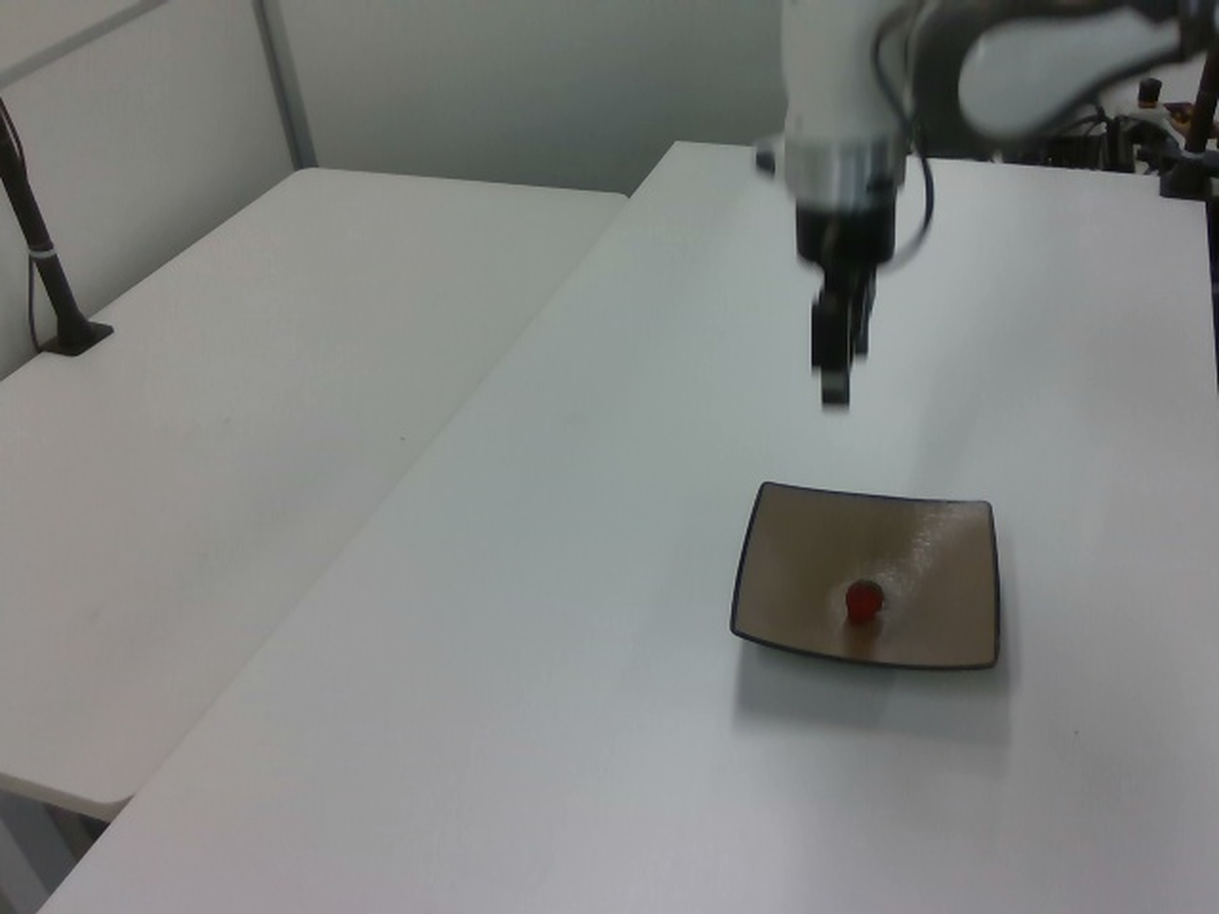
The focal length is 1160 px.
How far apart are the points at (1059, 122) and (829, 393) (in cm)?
26.7
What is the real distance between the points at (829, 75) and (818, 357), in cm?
20.5
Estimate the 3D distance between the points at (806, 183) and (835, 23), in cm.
11.5
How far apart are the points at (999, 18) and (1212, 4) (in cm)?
12.7
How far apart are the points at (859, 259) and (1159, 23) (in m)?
0.251
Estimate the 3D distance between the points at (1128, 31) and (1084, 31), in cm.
2.7
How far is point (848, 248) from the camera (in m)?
0.865
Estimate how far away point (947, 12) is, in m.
0.726
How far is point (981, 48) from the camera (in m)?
0.698
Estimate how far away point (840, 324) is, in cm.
86.4
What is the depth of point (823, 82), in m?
0.799
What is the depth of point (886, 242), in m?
0.874
